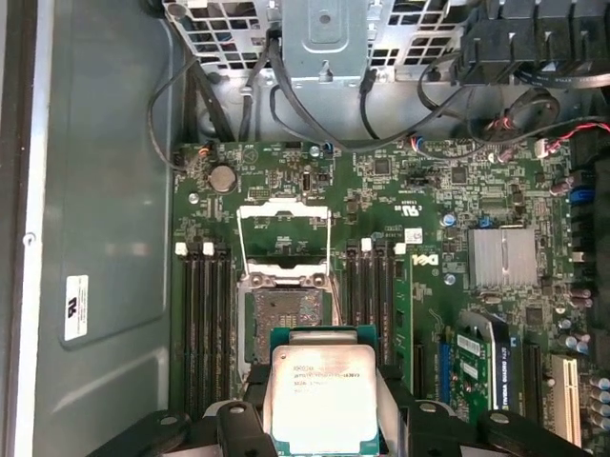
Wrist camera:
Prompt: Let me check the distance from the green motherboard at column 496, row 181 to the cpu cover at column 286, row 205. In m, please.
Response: ~0.164 meters

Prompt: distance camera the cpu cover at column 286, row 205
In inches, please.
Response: ~9.6 inches

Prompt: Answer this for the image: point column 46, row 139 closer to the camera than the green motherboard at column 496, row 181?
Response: yes

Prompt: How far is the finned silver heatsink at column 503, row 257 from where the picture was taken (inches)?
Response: ~10.8 inches

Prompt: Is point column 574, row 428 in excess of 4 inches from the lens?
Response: yes

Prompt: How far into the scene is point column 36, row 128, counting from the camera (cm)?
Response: ~14.8 centimeters

